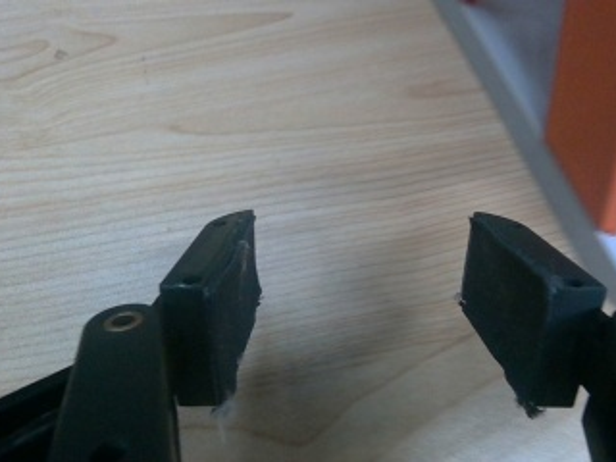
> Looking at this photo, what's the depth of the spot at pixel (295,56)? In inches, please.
It's roughly 6.6 in from the lens.
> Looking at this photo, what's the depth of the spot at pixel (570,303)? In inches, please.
It's roughly 2.7 in from the lens.
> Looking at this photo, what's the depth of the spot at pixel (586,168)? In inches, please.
It's roughly 4.8 in from the lens.
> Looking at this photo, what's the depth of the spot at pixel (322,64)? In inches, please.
It's roughly 6.5 in from the lens.
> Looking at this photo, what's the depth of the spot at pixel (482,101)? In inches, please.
It's roughly 6.3 in from the lens.
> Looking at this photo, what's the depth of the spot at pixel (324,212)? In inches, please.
It's roughly 5.4 in from the lens.
